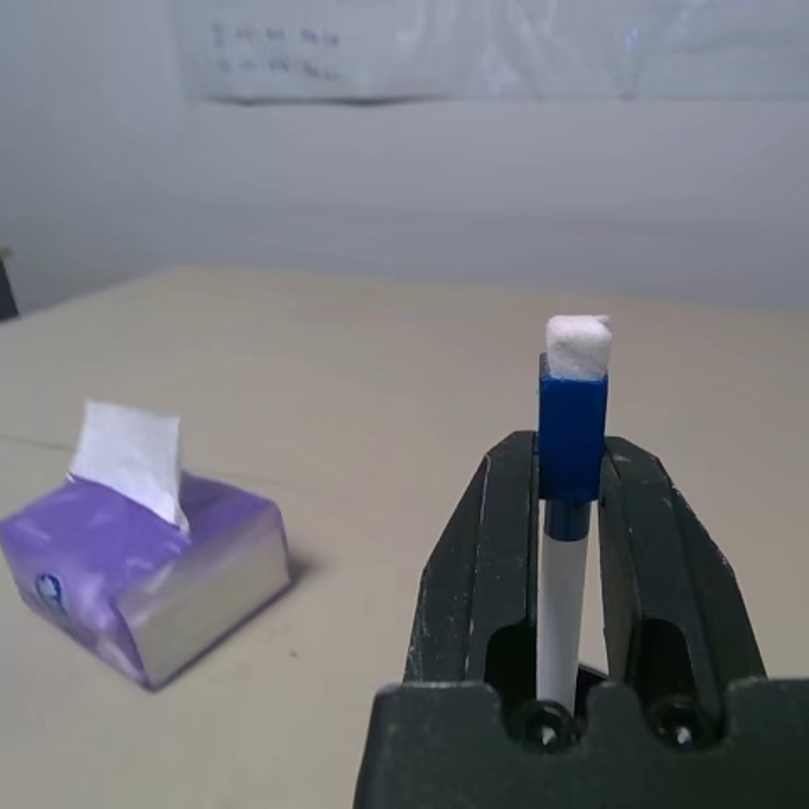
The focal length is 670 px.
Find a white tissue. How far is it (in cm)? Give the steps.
Location: (127, 454)
Endpoints: (128, 498), (151, 413)
Span in pixels = √((151 − 128)² + (498 − 413)²) = 88 px
Actual span ≈ 4.8 cm
Distance from the camera = focal length × actual span ÷ span in pixels = 670 × 4.8 ÷ 88 = 36.5 cm
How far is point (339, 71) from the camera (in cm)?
140.1
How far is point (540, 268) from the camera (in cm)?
145.2
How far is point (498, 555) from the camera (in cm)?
9.1
